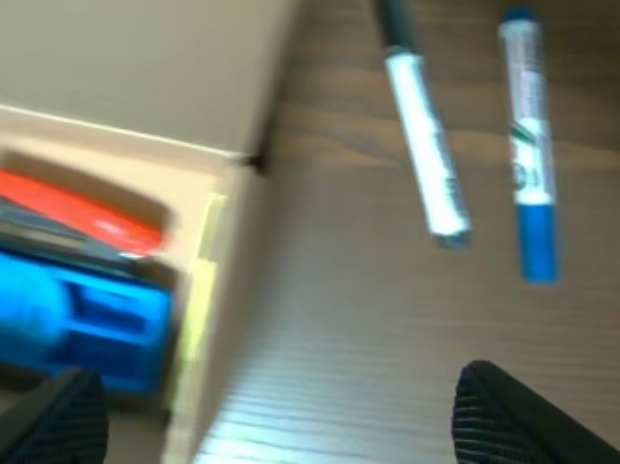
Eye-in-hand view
Question: Along the approach axis only, how far from the fingertips to the box at column 23, row 10? I need it in millimetres. Digits only.
Answer: 214

Question: Could you tell me the side and height adjustment to line the gripper up with the box at column 23, row 10? I need it in millimetres.
Answer: 117 to the left; 28 up

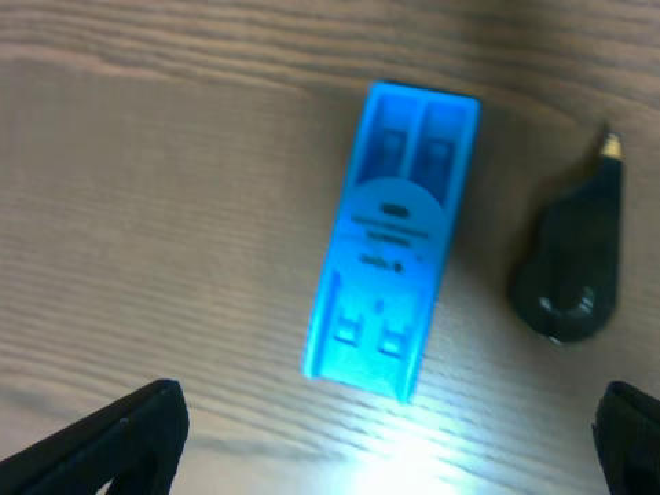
Question: Along the approach axis only, how far from the fingertips to the blue case at column 418, row 125? I need it in millimetres. Digits only.
Answer: 138

Question: Could you tell me the side and height adjustment to line the gripper up with the blue case at column 418, row 125? I need it in millimetres.
Answer: 15 to the right; 33 up

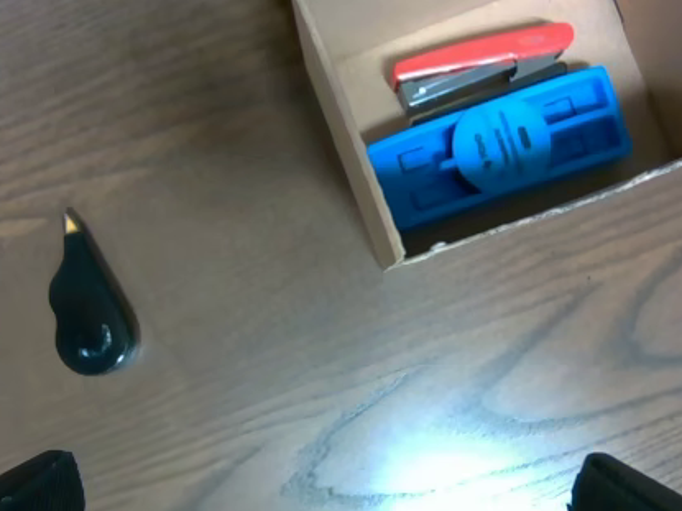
Question: Along the approach axis only, how far from the fingertips to the red stapler at column 457, row 76? I need it in millimetres. Digits only.
Answer: 256

Question: Could you tell me the side and height adjustment to line the gripper up with the red stapler at column 457, row 76? I need it in millimetres.
Answer: 78 to the right; 50 up

